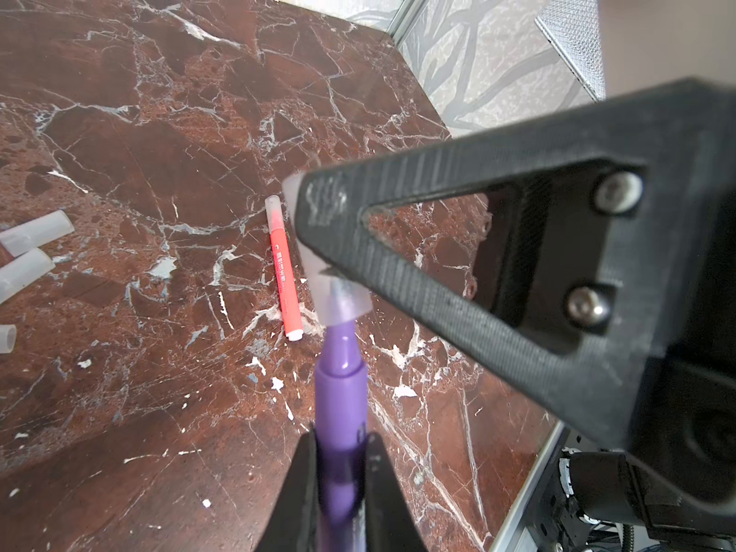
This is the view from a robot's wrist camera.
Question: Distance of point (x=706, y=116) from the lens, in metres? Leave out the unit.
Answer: 0.058

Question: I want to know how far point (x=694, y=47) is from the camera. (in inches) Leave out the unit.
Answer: 3.2

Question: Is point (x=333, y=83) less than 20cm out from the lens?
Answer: No.

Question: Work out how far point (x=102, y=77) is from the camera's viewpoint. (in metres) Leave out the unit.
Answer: 0.263

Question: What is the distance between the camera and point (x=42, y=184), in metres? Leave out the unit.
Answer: 0.206

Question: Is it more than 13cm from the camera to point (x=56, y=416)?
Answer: Yes.

